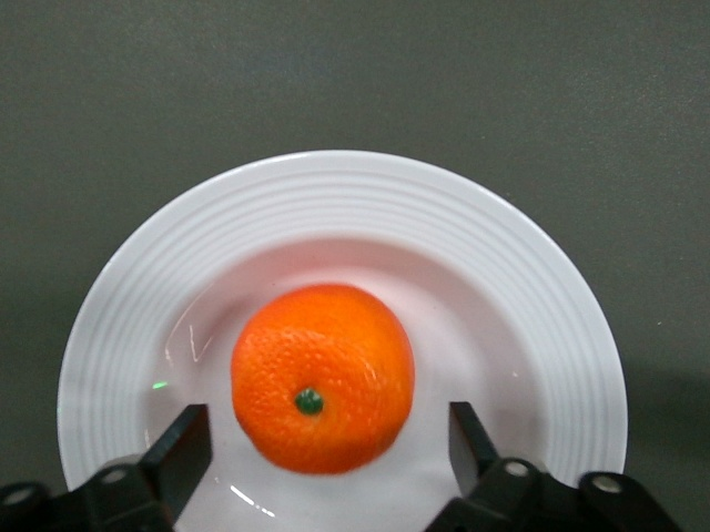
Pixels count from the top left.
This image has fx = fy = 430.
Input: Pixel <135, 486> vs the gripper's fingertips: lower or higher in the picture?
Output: Pixel <135, 486> is lower in the picture.
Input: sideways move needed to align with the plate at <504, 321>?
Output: From here, 6.7 cm to the right.
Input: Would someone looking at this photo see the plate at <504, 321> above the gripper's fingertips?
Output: Yes.
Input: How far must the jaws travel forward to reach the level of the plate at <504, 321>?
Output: Looks like 0.7 cm.
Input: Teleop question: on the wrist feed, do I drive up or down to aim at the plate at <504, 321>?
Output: I'd say up.
